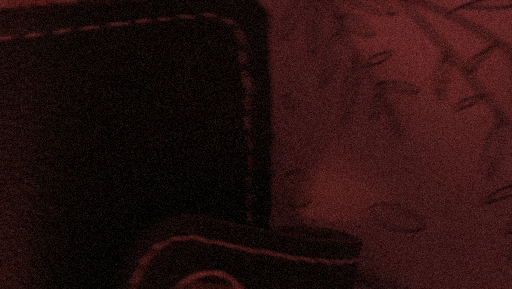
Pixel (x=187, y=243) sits 7.2 centimetres from the camera.
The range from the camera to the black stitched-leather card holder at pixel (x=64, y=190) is 7.8 centimetres.
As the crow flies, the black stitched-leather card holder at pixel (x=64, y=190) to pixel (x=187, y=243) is 2.1 centimetres.
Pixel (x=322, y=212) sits 8.6 centimetres from the camera.
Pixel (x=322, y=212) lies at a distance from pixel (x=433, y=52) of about 2.9 centimetres.
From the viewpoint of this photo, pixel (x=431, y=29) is 7.3 centimetres away.
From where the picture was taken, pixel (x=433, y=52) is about 7.3 centimetres away.
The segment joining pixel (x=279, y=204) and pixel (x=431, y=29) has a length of 3.6 centimetres.
